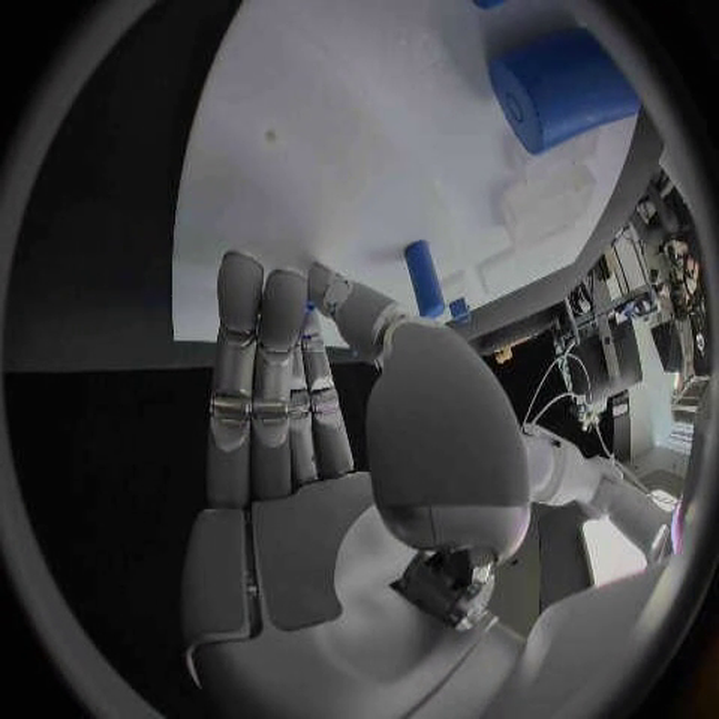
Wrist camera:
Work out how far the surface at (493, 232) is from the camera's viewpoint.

approx. 5.0 inches

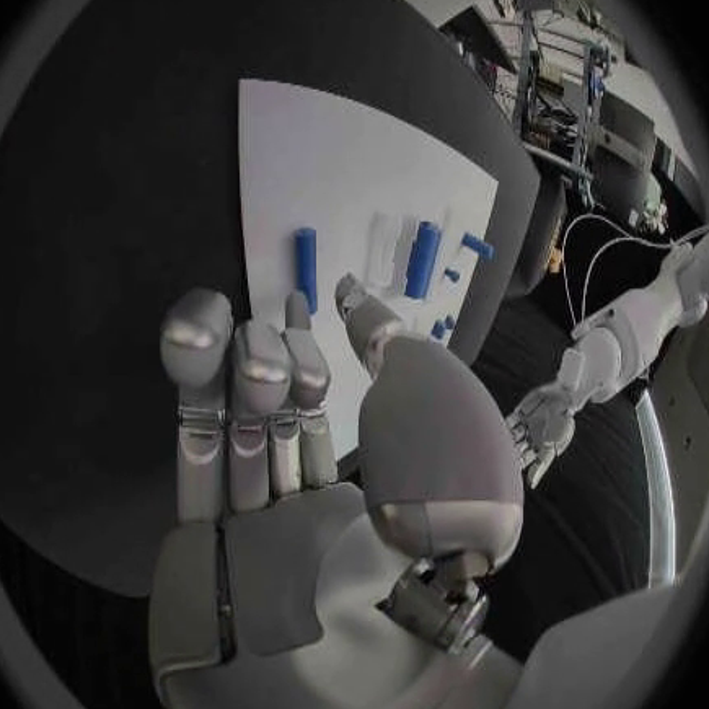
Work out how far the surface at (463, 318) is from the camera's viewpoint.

approx. 17.7 inches

